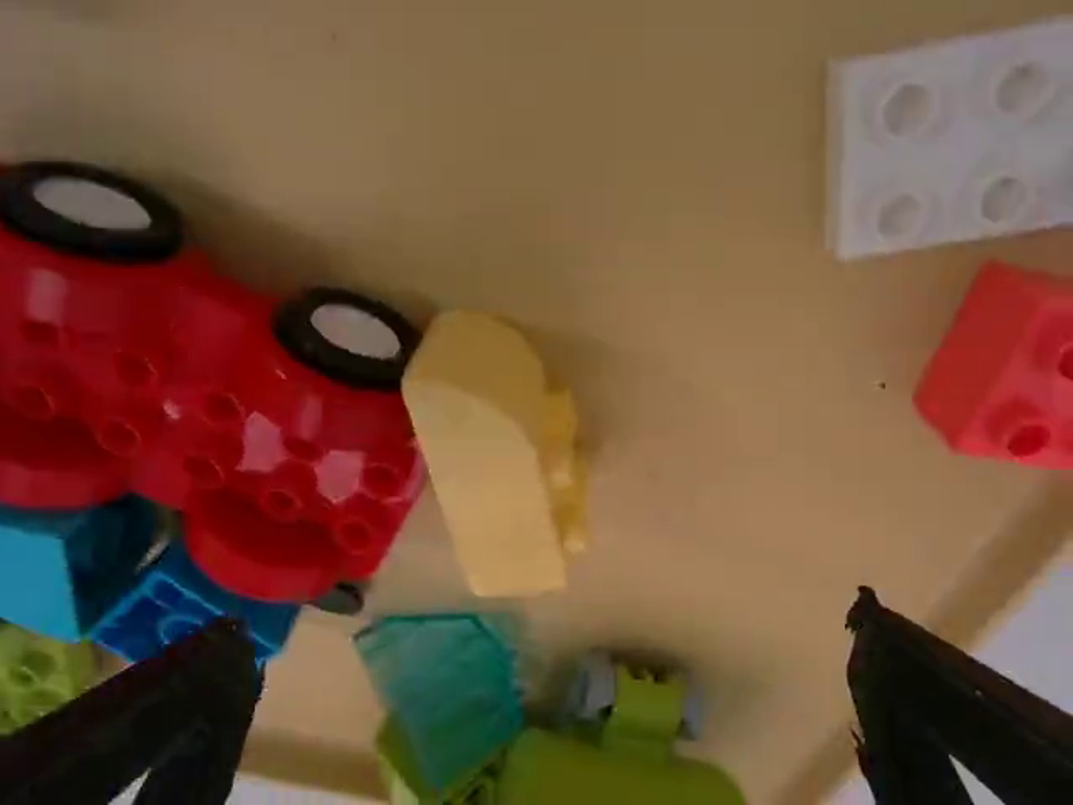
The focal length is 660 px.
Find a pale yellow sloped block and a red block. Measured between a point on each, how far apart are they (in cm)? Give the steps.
Pale yellow sloped block: pixel (487, 462), depth ~ 11.5 cm
Red block: pixel (1008, 368), depth ~ 11.6 cm
Offset across the image ~ 9.5 cm
Depth offset = 11.6 - 11.5 = 0.1 cm
Distance = sqrt(offset across the image**2 + depth offset**2) = sqrt(9.5**2 + 0.1**2) = 9.5 cm
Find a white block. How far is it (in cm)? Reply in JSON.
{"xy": [954, 135], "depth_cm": 10.8}
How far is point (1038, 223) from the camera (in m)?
0.114
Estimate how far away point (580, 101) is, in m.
0.113
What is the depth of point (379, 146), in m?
0.118
